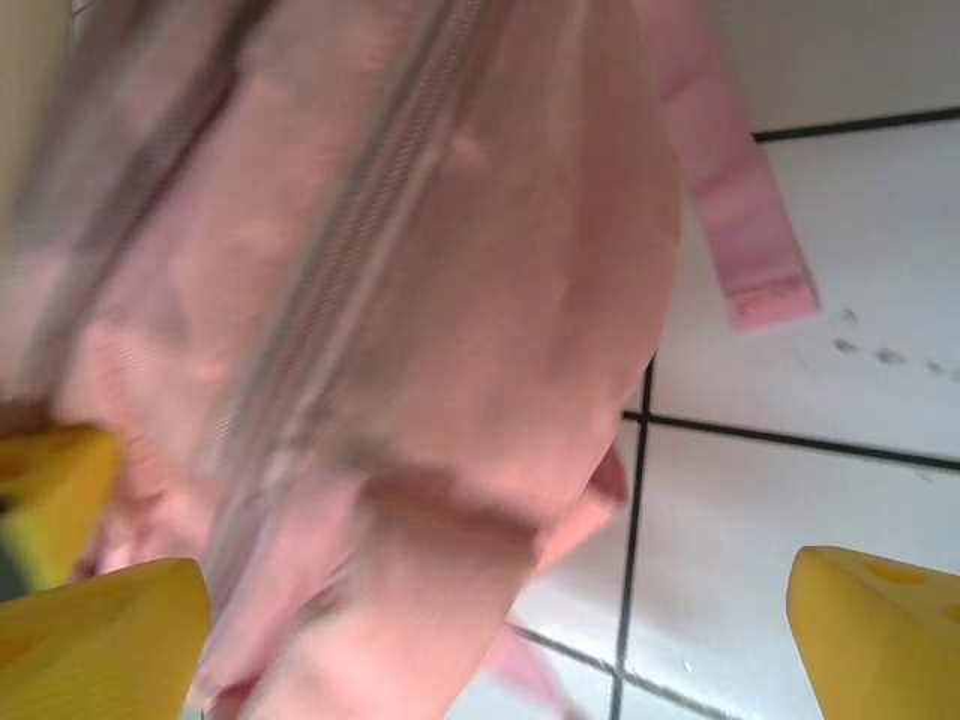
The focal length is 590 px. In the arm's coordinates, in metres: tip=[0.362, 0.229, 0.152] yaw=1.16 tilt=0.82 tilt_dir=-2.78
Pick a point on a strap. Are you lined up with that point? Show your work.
Strap: pixel (758, 258)
Spot straight below the gripper: (733, 489)
Offset right in the image ≈ 0.013 m
Offset up in the image ≈ 0.078 m
Image right, in the arm's axes = (cos(yaw), sin(yaw)) = (cos(1.16), sin(1.16)) = (0.399, 0.917)
Image up, in the arm's axes = (-sin(yaw), cos(yaw)) = (-0.917, 0.399)
Move = offset right × image right + offset up × image up = 0.013 × (0.399, 0.917) + 0.078 × (-0.917, 0.399) = (-0.066, 0.043) m
Goal = tip + move = (0.362, 0.229) + (-0.066, 0.043) = (0.296, 0.272) m
Length of the move = √((-0.066)² + 0.043²) = 0.079 m
Lined up (within 0.02 m)? 0.079 ≥ 0.02, so no
